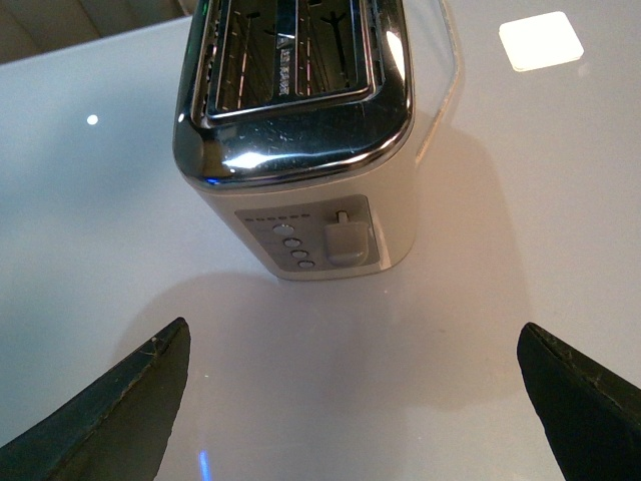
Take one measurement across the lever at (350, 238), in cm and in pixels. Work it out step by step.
Physical size: about 2.8 cm
Edge pixels: (326, 238), (368, 238)
Apparent size = 368 - 326 = 42 px
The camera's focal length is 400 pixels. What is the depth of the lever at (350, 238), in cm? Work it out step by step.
Distance = focal length * physical size / apparent size = 400 * 2.8 / 42 = 26.7 cm
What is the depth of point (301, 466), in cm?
32.1
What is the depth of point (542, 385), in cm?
9.0
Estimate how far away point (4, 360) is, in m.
0.423
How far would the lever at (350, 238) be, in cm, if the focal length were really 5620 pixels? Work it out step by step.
Distance = focal length * physical size / apparent size = 5620 * 2.8 / 42 = 374.7 cm
